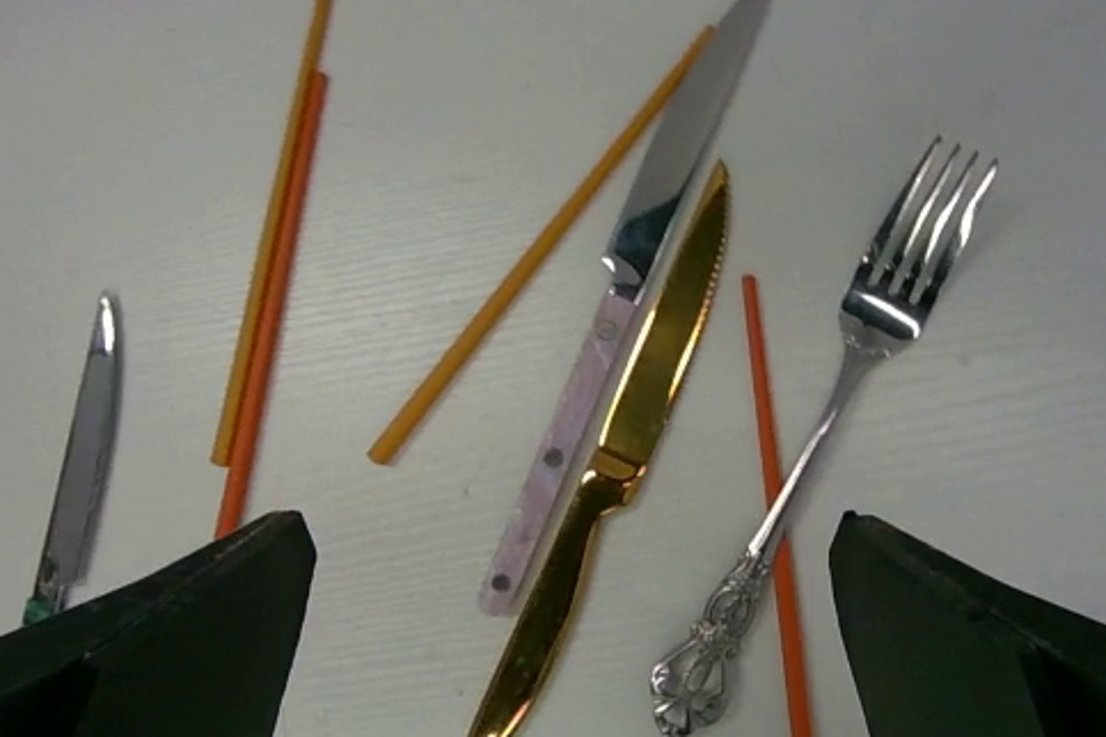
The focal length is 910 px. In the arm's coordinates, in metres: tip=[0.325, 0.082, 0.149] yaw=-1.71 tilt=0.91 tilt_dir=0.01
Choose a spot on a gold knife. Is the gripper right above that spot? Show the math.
Gold knife: at (621, 436)
Where the gripper would land: (660, 488)
Gap right in the image ≈ -0.012 m
Gap up in the image ≈ 0.016 m
Image right, in the arm's axes = (cos(yaw), sin(yaw)) = (cos(-1.71), sin(-1.71)) = (-0.139, -0.990)
Image up, in the arm's axes = (-sin(yaw), cos(yaw)) = (0.990, -0.139)
Move = gap right × image right + gap up × image up = -0.012 × (-0.139, -0.990) + 0.016 × (0.990, -0.139) = (0.018, 0.010) m
New position = tip + move = (0.325, 0.082) + (0.018, 0.010) = (0.343, 0.092) m
Distance to move = √(0.018² + 0.010²) = 0.021 m
Lined up (within 0.02 m)? 0.021 ≥ 0.02, so no
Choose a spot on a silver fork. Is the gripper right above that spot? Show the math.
Silver fork: at (848, 365)
Where the gripper would land: (660, 488)
Gap right in the image ≈ 0.060 m
Gap up in the image ≈ 0.039 m
Image right, in the arm's axes = (cos(yaw), sin(yaw)) = (cos(-1.71), sin(-1.71)) = (-0.139, -0.990)
Image up, in the arm's axes = (-sin(yaw), cos(yaw)) = (0.990, -0.139)
Move = gap right × image right + gap up × image up = 0.060 × (-0.139, -0.990) + 0.039 × (0.990, -0.139) = (0.030, -0.065) m
New position = tip + move = (0.325, 0.082) + (0.030, -0.065) = (0.355, 0.017) m
Distance to move = √(0.030² + (-0.065)²) = 0.072 m
Lined up (within 0.02 m)? 0.072 ≥ 0.02, so no
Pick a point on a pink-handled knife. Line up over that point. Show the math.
Pink-handled knife: at (642, 255)
Where the gripper would land: (660, 488)
Gap right in the image ≈ -0.005 m
Gap up in the image ≈ 0.076 m
Image right, in the arm's axes = (cos(yaw), sin(yaw)) = (cos(-1.71), sin(-1.71)) = (-0.139, -0.990)
Image up, in the arm's axes = (-sin(yaw), cos(yaw)) = (0.990, -0.139)
Move = gap right × image right + gap up × image up = -0.005 × (-0.139, -0.990) + 0.076 × (0.990, -0.139) = (0.076, -0.006) m
New position = tip + move = (0.325, 0.082) + (0.076, -0.006) = (0.401, 0.076) m
Distance to move = √(0.076² + (-0.006)²) = 0.076 m
Lined up already (within 0.02 m)? 0.076 ≥ 0.02, so no
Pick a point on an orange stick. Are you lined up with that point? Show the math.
Orange stick: at (784, 561)
Where the gripper would land: (660, 488)
Gap right in the image ≈ 0.039 m
Gap up in the image ≈ -0.024 m
Image right, in the arm's axes = (cos(yaw), sin(yaw)) = (cos(-1.71), sin(-1.71)) = (-0.139, -0.990)
Image up, in the arm's axes = (-sin(yaw), cos(yaw)) = (0.990, -0.139)
Move = gap right × image right + gap up × image up = 0.039 × (-0.139, -0.990) + (-0.024) × (0.990, -0.139) = (-0.029, -0.035) m
New position = tip + move = (0.325, 0.082) + (-0.029, -0.035) = (0.296, 0.047) m
Distance to move = √((-0.029)² + (-0.035)²) = 0.045 m
Lined up (within 0.02 m)? 0.045 ≥ 0.02, so no
